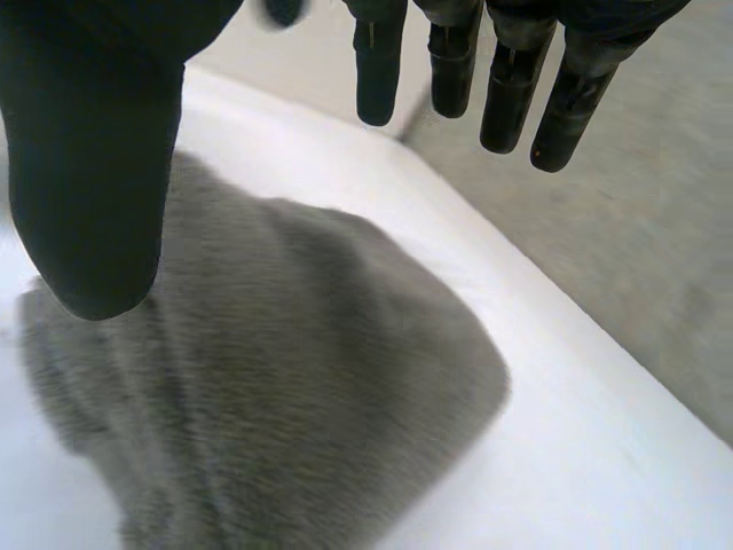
**Which is closer to the camera if you compare the point at (723,313) and the point at (657,513)?
[1] the point at (657,513) [2] the point at (723,313)**
[1] the point at (657,513)

**farther from camera: the point at (491,327) or the point at (460,178)?
[1] the point at (460,178) [2] the point at (491,327)**
[1] the point at (460,178)

**Is the point at (523,182) more remote from the camera than the point at (670,311)?
[1] No [2] Yes**
[2] Yes

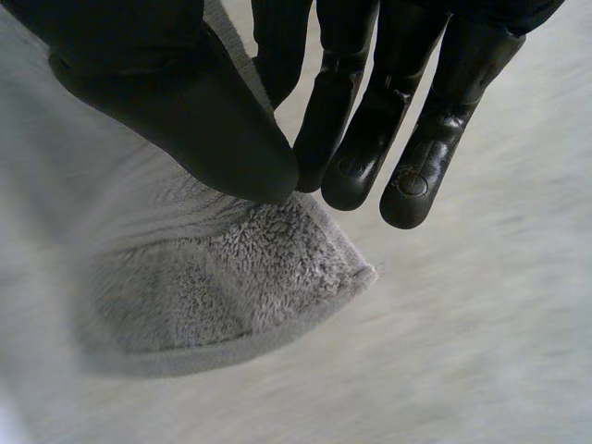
**Which is closer to the camera if you compare the point at (77,334) and the point at (515,341)?
[1] the point at (515,341) [2] the point at (77,334)**
[2] the point at (77,334)

**farther from camera: the point at (562,255) or the point at (140,391)?
[1] the point at (562,255) [2] the point at (140,391)**
[1] the point at (562,255)

